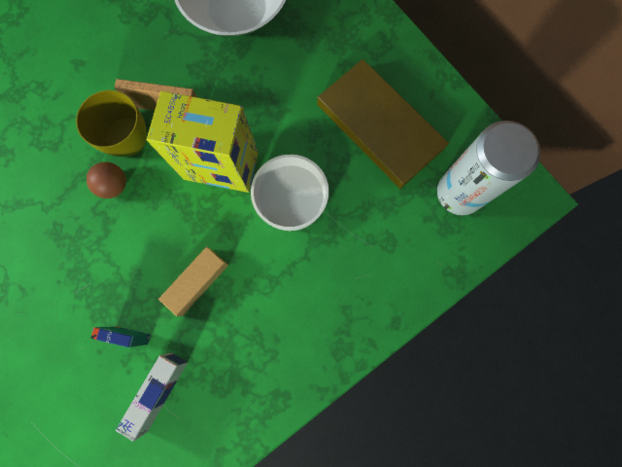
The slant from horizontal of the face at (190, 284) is 0°.
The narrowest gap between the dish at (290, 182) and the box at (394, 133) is 0.055 meters.
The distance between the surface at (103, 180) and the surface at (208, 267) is 0.143 meters.
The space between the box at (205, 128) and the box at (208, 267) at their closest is 0.071 meters.
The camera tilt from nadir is 11°.
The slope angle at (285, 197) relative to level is 0°.
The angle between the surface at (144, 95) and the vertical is 1°.
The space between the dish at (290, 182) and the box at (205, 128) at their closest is 0.006 meters.
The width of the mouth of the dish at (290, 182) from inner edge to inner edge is 0.078 meters.
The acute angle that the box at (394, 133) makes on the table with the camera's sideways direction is 48°.
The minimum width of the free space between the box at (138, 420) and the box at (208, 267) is 0.039 meters.
